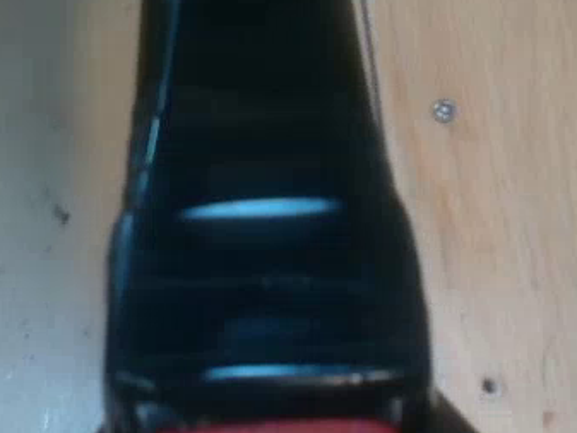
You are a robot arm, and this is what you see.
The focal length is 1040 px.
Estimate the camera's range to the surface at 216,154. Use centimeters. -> About 9.3 cm
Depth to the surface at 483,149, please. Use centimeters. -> About 26.9 cm
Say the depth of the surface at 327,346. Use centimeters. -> About 8.4 cm
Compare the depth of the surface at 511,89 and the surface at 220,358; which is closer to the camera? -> The surface at 220,358
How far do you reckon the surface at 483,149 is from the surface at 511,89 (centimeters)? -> About 1.9 cm
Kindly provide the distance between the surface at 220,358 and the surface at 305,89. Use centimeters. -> About 2.8 cm
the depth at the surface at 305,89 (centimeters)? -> About 9.7 cm
